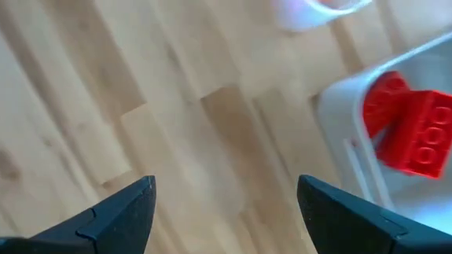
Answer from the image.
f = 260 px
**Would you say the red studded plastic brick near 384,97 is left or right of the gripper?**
right

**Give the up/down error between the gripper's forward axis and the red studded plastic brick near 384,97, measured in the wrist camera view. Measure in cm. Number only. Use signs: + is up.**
1.6

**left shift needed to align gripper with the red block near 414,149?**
No

